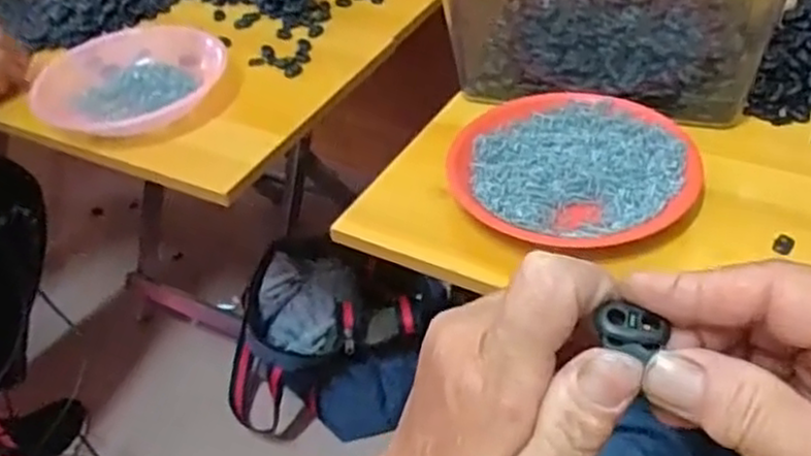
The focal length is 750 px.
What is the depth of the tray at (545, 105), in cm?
62.1
